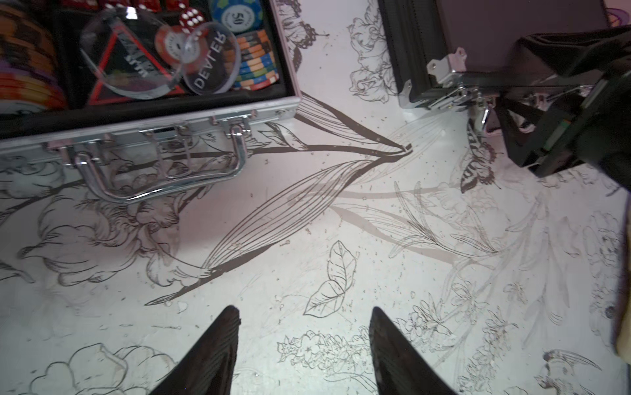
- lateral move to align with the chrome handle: 9.8 cm left.
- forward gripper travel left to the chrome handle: 8.6 cm.
